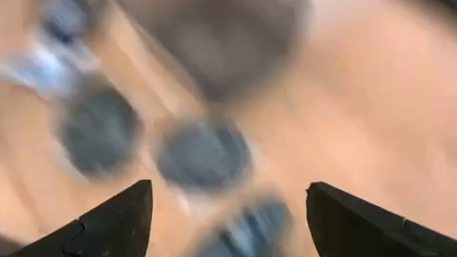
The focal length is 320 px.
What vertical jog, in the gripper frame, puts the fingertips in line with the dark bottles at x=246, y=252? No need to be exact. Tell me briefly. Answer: Approximately 0.14 metres down.
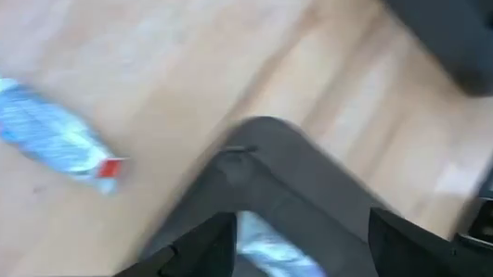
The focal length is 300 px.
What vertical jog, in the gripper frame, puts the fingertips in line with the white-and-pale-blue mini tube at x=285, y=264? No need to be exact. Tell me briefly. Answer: Approximately 0.08 metres down.
